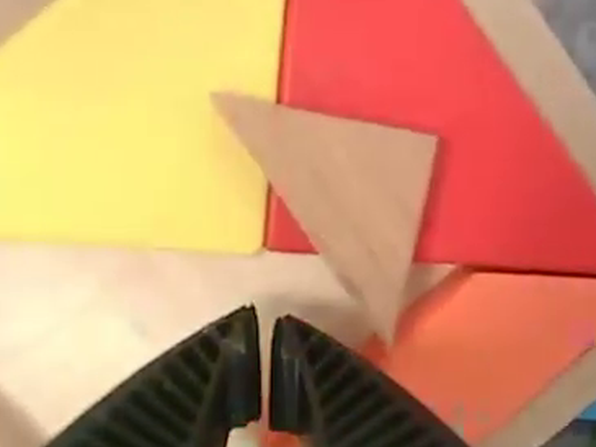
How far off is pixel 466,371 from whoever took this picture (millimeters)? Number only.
133
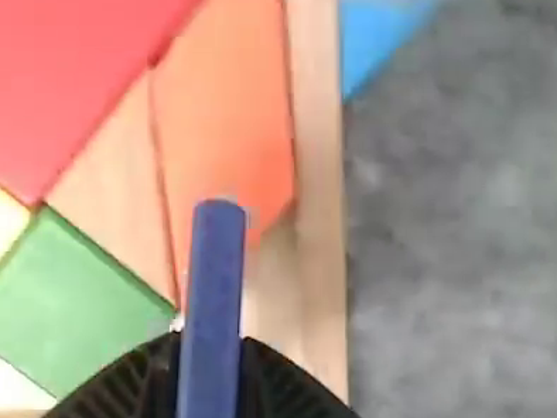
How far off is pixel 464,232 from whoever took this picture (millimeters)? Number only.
140
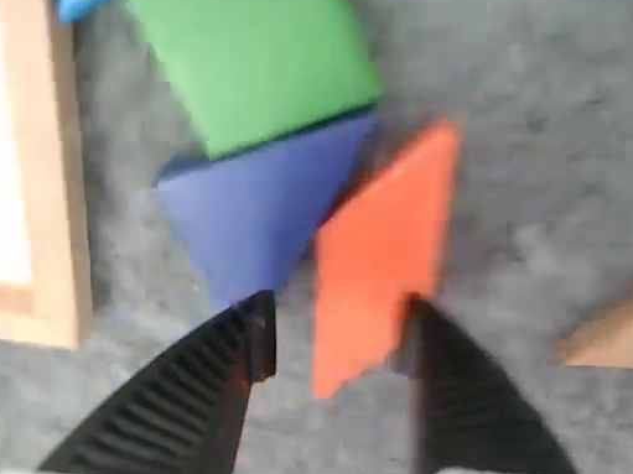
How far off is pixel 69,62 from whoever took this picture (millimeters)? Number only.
105
